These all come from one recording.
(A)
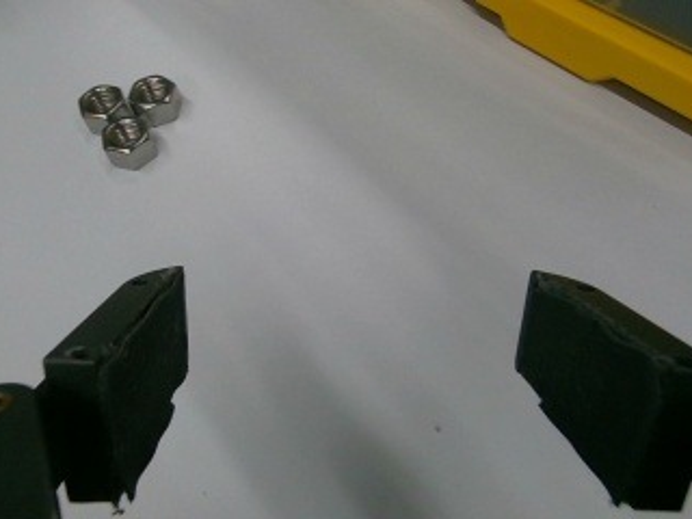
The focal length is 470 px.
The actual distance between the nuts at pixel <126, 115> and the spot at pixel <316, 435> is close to sixteen centimetres.
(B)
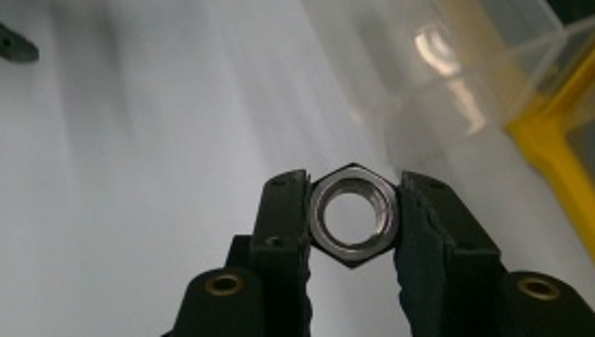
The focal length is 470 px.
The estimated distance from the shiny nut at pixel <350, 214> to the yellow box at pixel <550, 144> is eleven centimetres.
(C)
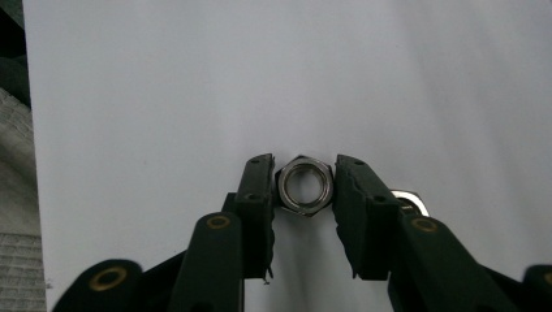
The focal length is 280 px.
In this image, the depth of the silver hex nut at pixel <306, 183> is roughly ten centimetres.
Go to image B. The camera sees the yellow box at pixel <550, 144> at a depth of twenty-four centimetres.
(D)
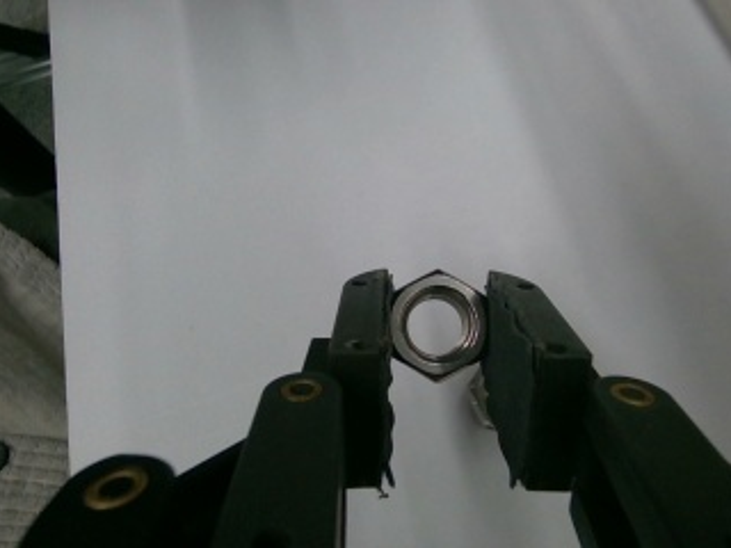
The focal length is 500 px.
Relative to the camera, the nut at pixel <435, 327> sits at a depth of fourteen centimetres.
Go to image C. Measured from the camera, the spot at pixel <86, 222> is eleven centimetres away.
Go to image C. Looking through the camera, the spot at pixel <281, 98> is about twelve centimetres away.
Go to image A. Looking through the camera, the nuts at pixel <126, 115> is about twenty-one centimetres away.
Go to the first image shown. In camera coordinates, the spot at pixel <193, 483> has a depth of fifteen centimetres.
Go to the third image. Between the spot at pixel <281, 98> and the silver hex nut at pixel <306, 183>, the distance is four centimetres.
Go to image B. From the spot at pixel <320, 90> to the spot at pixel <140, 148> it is eleven centimetres.
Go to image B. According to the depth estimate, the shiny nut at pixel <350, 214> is twenty-five centimetres from the camera.
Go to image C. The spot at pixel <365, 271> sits eight centimetres from the camera.
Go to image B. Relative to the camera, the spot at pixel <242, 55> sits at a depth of thirty centimetres.
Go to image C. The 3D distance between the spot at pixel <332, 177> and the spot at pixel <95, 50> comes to twelve centimetres.
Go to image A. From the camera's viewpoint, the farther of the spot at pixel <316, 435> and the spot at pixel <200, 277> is the spot at pixel <200, 277>.
